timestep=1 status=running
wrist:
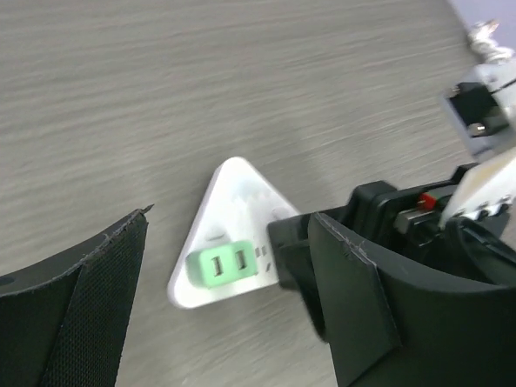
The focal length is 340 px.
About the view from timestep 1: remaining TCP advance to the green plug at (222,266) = 3 cm.
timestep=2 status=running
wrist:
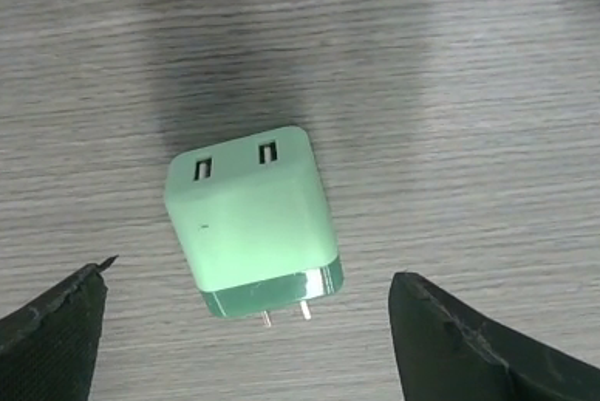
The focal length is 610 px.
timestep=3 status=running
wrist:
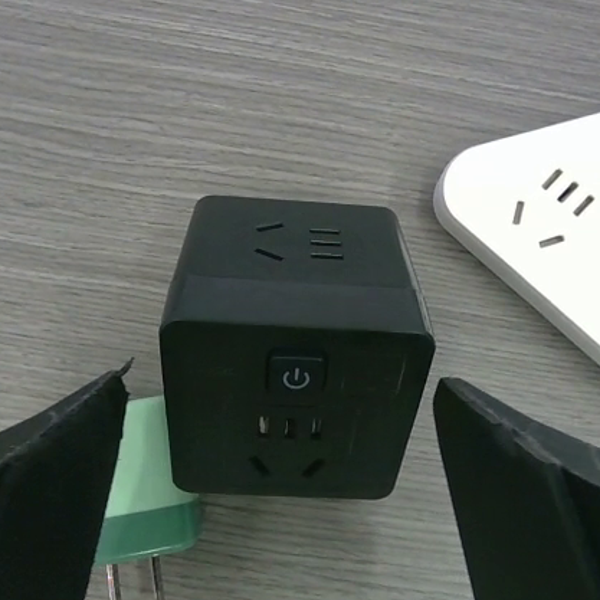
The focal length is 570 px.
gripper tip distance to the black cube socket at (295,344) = 3 cm.
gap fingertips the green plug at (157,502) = 5 cm.
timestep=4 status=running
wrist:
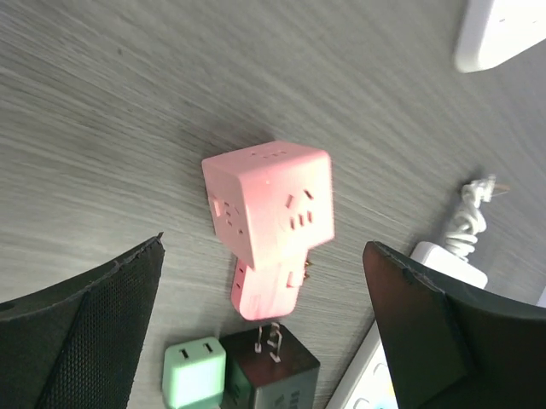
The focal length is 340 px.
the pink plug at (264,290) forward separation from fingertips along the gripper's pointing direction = 3 cm.
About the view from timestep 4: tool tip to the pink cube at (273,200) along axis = 4 cm.
